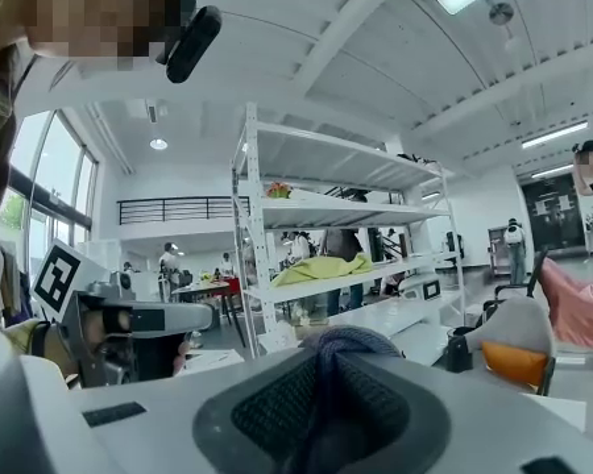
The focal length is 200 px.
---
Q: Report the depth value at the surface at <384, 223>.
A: 1.97 m
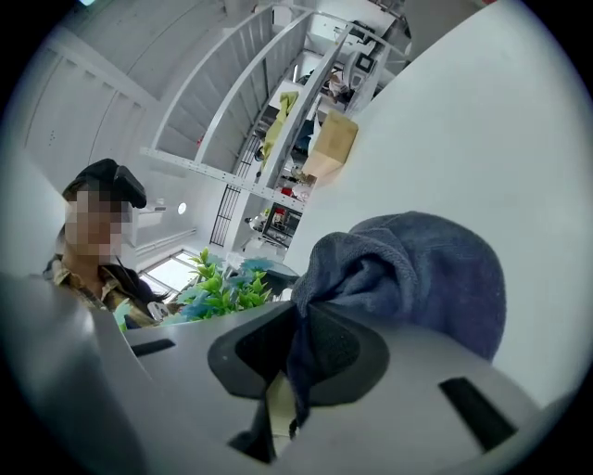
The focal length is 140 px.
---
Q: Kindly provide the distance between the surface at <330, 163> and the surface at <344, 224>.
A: 0.20 m
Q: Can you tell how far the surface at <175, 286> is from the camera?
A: 3.66 m
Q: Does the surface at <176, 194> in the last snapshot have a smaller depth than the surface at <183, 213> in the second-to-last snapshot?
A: yes
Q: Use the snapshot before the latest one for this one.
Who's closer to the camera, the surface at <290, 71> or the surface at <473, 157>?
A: the surface at <290, 71>
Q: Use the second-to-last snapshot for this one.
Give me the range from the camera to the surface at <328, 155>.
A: 1.35 m
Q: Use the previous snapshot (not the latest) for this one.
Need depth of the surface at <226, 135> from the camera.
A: 5.64 m
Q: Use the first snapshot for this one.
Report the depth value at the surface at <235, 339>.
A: 2.33 m
